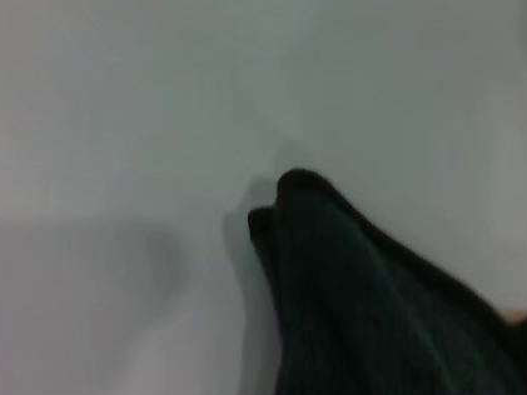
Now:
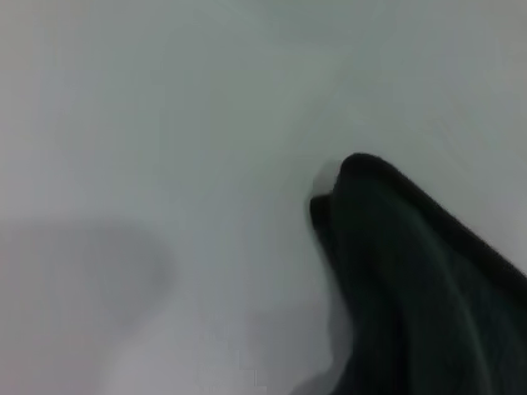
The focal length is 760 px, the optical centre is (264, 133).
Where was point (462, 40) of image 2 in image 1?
[487, 142]
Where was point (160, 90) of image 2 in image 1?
[196, 247]
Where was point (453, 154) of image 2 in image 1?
[491, 267]
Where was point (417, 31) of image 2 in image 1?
[441, 141]
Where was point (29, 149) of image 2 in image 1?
[78, 331]
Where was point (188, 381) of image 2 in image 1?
out of view
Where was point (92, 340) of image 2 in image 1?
out of view
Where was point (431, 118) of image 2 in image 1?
[464, 232]
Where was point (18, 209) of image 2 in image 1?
out of view
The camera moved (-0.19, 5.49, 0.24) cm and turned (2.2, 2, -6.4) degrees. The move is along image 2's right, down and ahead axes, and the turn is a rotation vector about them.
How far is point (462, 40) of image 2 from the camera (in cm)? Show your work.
In image 1: (487, 142)
Lens distortion: small
Without the rotation = (487, 142) rotated by (-2.2, -2, 6.4) degrees = (455, 194)
Shift in y = 194 − 40 = 154 px
Pixels from centre = 194 − 133 = 61 px
Depth = (focal length × move down − pixels from centre × move ahead) ÷ shift = (760 × 5.49 − 61 × 0.24) ÷ 154 = (4172.4 − 14.64) ÷ 154 = 4157.76 ÷ 154 = 27.0 cm
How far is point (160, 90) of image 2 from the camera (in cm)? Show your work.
In image 1: (196, 247)
Lens distortion: small
Without the rotation = (196, 247) rotated by (-2.2, -2, 6.4) degrees = (155, 268)
Shift in y = 268 − 90 = 178 px
Pixels from centre = 268 − 133 = 135 px
Depth = (focal length × move down − pixels from centre × move ahead) ÷ shift = (760 × 5.49 − 135 × 0.24) ÷ 178 = (4172.4 − 32.4) ÷ 178 = 4140 ÷ 178 = 23.3 cm
